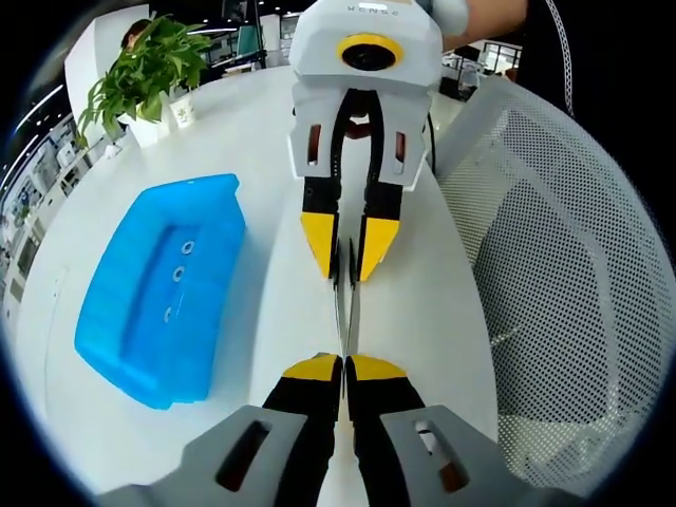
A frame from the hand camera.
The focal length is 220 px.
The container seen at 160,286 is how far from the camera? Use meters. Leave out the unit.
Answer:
0.146
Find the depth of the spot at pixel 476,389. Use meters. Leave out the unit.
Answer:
0.112
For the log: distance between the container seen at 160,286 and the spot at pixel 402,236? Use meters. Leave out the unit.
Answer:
0.220
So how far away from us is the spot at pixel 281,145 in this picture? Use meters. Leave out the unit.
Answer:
0.283
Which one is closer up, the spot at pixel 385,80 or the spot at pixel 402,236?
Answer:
spot at pixel 385,80
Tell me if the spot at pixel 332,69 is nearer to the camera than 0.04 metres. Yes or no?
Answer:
no
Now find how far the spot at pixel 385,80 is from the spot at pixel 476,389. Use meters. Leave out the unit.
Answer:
0.198
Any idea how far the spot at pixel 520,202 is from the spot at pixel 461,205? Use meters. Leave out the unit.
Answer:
0.077
